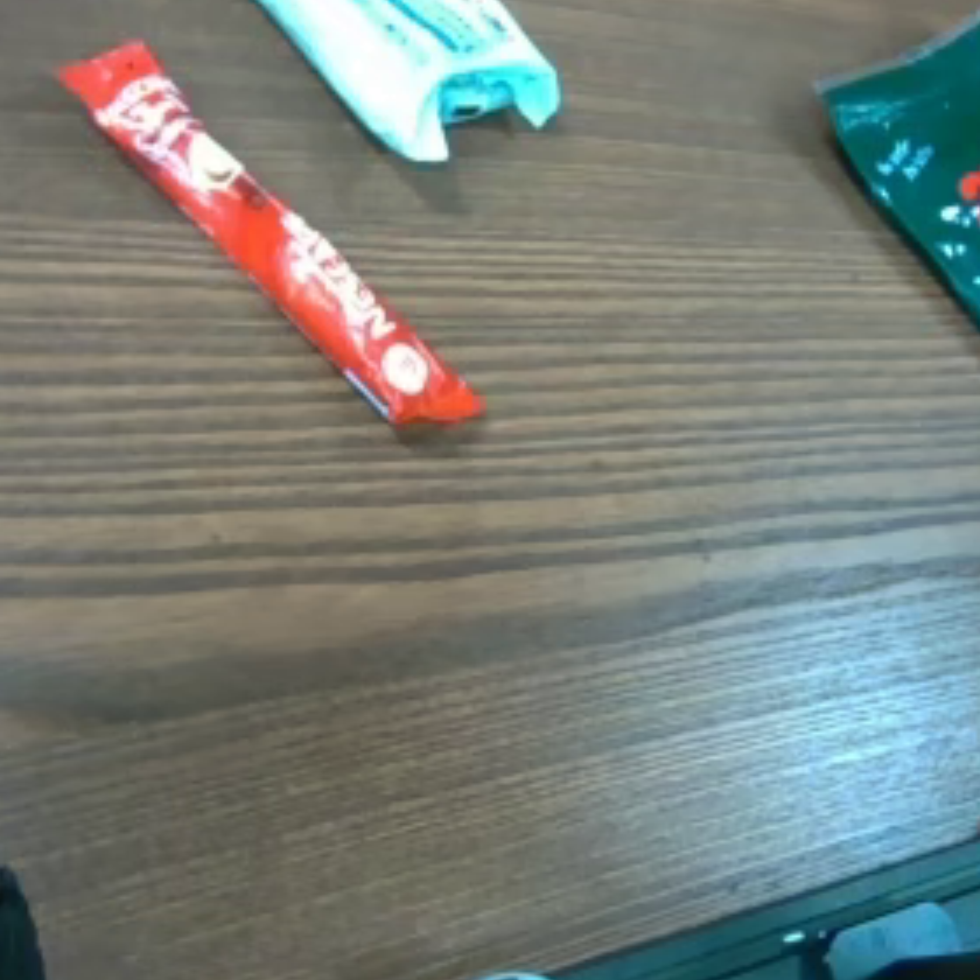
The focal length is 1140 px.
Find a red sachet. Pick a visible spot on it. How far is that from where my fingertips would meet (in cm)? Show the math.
Where the fingertips would meet: at (575, 926), depth ≈ 9.5 cm
Red sachet: at (369, 344), depth ≈ 32.8 cm
Forward = object depth - fingertip depth = 32.8 - 9.5 = 23.3 cm
Right of the fingertips ≈ -6.2 cm
Down from the fingertips ≈ -8.6 cm
Total distance = √(forward² + right² + down²) = √(23.3² + (-6.2)² + (-8.6)²) = 25.6 cm
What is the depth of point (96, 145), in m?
0.336
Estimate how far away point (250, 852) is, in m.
0.279
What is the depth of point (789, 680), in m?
0.359
